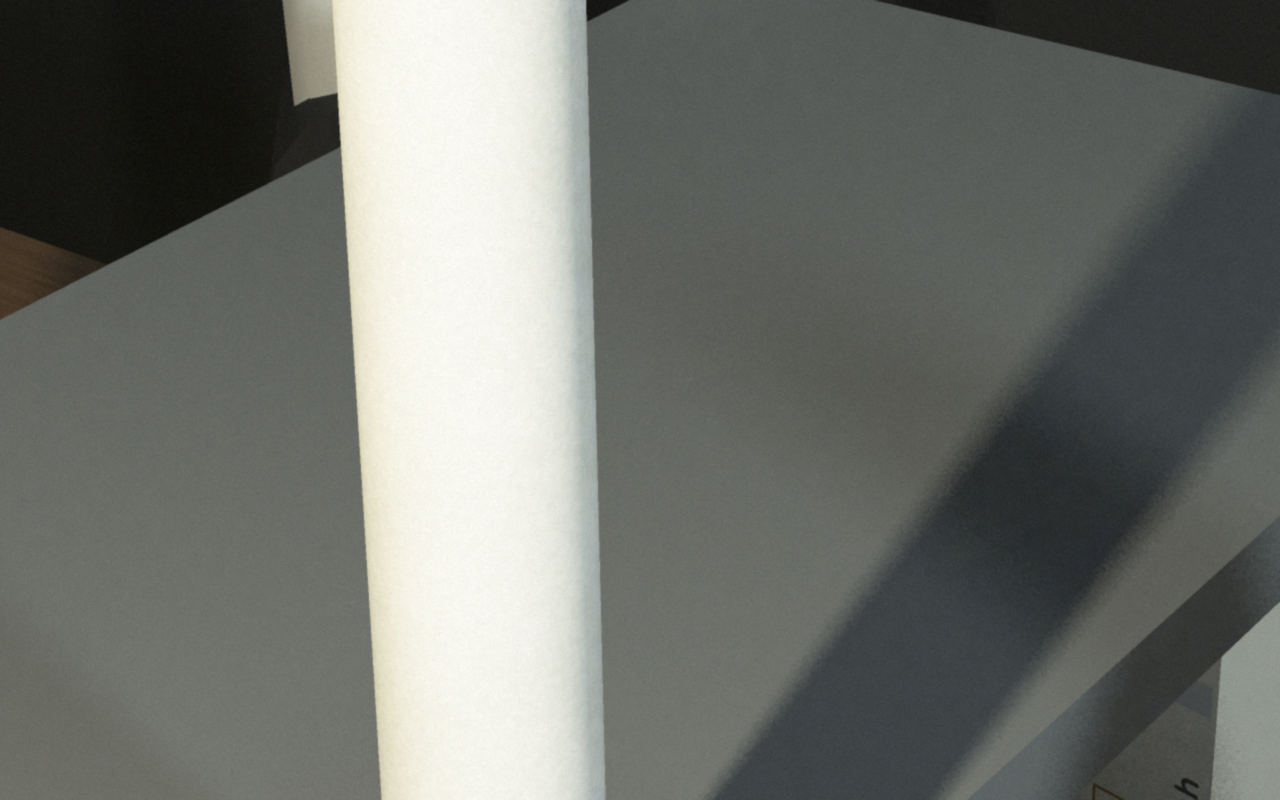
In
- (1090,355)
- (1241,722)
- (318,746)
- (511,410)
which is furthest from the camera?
(1241,722)

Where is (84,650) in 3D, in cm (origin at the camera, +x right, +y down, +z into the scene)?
(-7.0, 3.2, 42.2)

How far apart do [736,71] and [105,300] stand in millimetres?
133

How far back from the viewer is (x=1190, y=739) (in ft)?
1.753

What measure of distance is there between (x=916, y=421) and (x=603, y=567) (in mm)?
59

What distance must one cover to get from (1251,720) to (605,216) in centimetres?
13.1

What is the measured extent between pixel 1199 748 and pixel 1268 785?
0.065ft

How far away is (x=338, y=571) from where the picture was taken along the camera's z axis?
1.439 feet

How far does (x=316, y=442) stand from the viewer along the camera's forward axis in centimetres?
47.0

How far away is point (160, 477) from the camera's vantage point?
46.2 centimetres

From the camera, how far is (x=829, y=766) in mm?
397

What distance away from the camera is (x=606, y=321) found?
1.650 ft

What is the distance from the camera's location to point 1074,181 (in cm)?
54.6

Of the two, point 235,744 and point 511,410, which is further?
point 235,744

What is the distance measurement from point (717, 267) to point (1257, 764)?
0.120 metres

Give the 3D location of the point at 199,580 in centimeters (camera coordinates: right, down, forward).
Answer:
(-5.7, 2.4, 43.7)

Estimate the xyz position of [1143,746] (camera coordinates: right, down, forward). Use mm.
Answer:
(82, 56, 543)

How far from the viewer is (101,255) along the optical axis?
118.7 centimetres

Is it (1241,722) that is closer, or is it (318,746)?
(318,746)

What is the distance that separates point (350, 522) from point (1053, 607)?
0.095 metres

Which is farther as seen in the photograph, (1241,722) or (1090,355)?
(1241,722)

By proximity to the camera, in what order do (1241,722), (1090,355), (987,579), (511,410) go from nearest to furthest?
(511,410)
(987,579)
(1090,355)
(1241,722)

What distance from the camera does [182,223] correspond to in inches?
45.40
